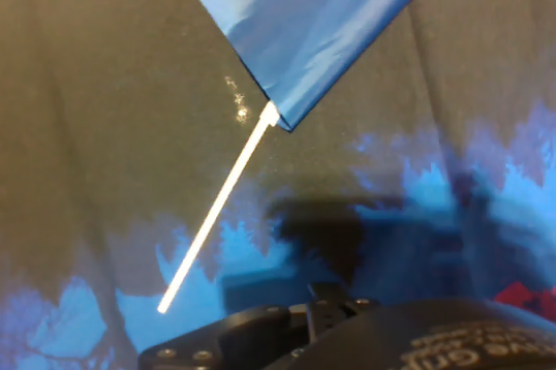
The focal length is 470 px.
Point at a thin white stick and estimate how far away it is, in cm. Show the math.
Location: (269, 118)
Endpoints: (164, 313), (275, 106)
Span in pixels = sqrt((275 - 164)**2 + (313 - 106)**2) = 235 px
True span ~ 15.4 cm
Depth = focal length * true span / span in pixels = 470 * 15.4 / 235 = 30.8 cm
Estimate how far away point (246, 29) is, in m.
0.29
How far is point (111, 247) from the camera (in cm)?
31.0
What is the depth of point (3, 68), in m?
0.30
